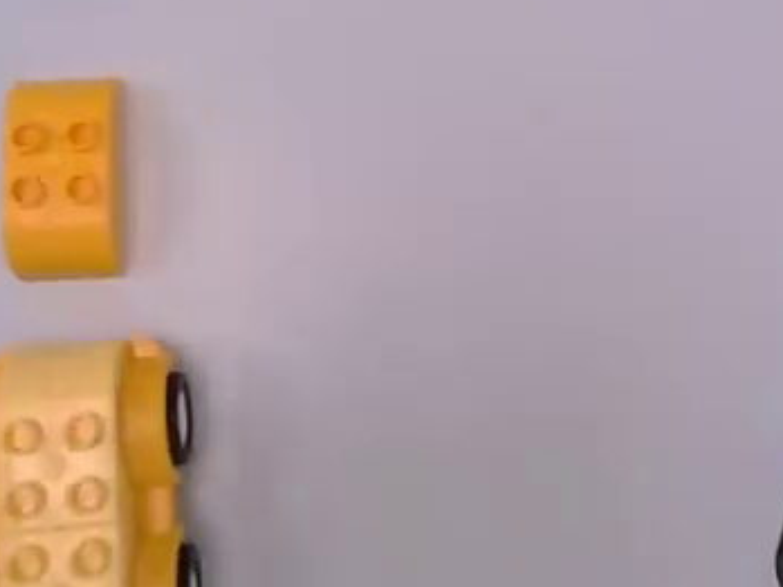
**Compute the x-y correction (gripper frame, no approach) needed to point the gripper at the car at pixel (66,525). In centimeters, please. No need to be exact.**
7 cm left / 9 cm down

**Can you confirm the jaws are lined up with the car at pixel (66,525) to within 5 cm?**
No

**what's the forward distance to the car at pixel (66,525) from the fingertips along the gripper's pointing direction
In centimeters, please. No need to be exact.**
9 cm

